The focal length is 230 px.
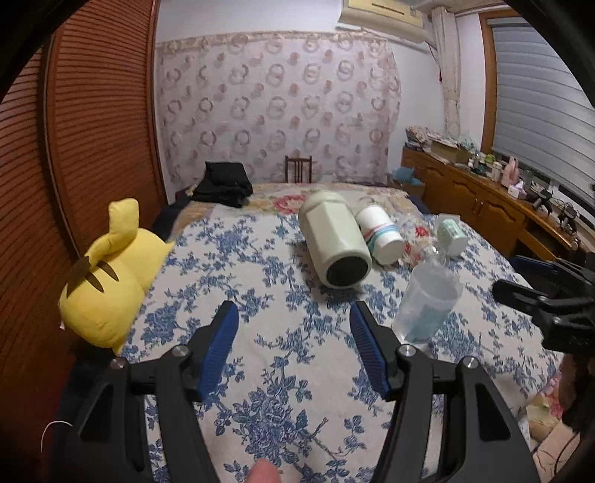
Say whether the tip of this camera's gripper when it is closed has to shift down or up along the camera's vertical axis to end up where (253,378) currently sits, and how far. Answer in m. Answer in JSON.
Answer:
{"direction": "down", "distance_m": 0.090}

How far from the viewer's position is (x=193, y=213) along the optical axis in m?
0.989

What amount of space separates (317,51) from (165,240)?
196.9 centimetres

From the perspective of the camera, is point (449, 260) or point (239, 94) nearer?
point (449, 260)

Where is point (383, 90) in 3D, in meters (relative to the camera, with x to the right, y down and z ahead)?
(0.829, -1.484, 1.678)

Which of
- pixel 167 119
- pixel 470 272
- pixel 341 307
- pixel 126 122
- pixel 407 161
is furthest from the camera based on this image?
pixel 407 161

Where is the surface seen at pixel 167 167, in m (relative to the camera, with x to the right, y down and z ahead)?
(-1.258, -0.778, 1.885)

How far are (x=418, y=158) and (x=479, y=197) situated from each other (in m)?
0.848

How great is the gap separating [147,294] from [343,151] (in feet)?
6.902

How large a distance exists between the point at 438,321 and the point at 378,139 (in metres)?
2.179

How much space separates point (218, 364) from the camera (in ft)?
0.266

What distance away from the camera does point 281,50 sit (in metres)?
1.444

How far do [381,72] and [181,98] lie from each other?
73.51 inches

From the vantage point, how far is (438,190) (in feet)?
5.220

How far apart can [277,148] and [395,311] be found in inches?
77.88

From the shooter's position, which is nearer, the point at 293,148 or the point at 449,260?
the point at 449,260

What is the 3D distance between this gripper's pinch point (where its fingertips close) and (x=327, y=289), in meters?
0.172

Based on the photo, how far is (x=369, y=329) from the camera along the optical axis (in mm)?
93

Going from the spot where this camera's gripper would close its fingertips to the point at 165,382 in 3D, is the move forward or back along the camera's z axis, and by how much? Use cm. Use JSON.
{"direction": "back", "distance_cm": 7.5}

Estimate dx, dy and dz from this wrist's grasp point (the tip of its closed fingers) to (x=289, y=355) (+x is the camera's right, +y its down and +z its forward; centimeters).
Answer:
(-0.7, 7.5, 8.2)

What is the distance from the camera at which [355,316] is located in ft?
0.363

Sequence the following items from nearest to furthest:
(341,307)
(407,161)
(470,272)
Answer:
(341,307)
(470,272)
(407,161)

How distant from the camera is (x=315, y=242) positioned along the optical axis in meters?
0.294

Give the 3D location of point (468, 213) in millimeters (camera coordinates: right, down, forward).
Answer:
(1221, -235, 1276)

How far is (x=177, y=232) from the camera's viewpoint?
2.809 feet

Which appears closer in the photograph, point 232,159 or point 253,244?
point 253,244

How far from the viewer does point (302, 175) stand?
2.107 metres
